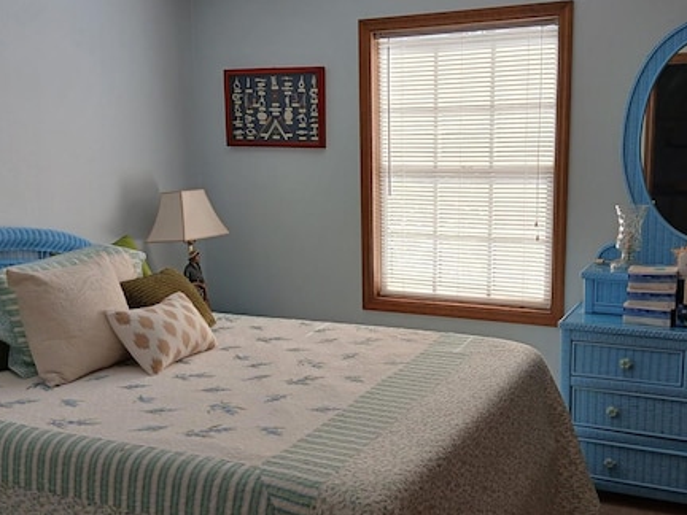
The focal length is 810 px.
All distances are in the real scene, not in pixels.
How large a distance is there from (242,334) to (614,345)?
4.95 ft

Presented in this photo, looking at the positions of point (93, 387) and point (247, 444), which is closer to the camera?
point (247, 444)

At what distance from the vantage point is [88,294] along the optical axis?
293 cm

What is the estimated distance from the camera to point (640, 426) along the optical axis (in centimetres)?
320

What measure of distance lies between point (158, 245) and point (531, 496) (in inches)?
98.8

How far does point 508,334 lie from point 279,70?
5.91 feet

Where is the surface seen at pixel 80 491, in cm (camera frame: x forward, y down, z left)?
(213, 62, 69)

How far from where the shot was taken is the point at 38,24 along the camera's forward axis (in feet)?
11.7

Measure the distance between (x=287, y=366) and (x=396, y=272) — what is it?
1463 millimetres

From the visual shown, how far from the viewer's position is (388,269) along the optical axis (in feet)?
14.0

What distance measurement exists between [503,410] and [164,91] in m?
2.70

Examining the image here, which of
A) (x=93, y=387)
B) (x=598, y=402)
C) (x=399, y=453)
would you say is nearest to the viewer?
(x=399, y=453)

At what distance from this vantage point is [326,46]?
13.6 ft

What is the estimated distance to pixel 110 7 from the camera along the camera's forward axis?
155 inches

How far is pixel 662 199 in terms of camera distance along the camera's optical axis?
3489 mm

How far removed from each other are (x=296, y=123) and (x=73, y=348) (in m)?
1.91

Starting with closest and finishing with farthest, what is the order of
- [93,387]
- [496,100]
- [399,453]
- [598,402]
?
[399,453] → [93,387] → [598,402] → [496,100]

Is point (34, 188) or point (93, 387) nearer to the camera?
point (93, 387)

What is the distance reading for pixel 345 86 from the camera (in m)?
4.14

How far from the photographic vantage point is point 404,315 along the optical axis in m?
4.20

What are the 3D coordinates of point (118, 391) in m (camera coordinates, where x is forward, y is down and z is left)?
(2.67, 0.44, 0.74)

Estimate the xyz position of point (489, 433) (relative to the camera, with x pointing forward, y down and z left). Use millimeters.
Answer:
(2363, 516, -427)

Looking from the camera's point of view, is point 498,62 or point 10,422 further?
point 498,62
